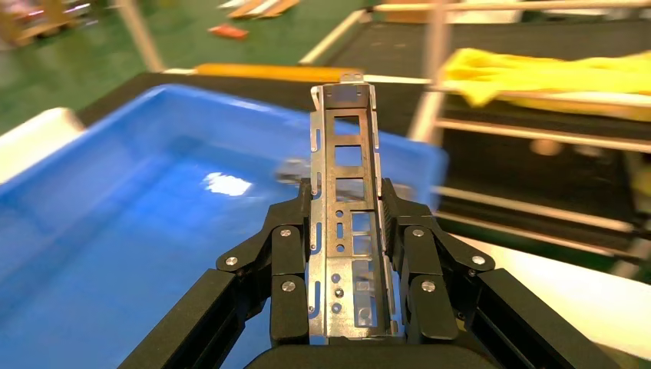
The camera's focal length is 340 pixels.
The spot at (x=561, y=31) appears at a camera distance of 125.6cm.
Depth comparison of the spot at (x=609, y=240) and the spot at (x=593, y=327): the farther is the spot at (x=609, y=240).
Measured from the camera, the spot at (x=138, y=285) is 28.8cm away.
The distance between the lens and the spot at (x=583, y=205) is 107.0cm.
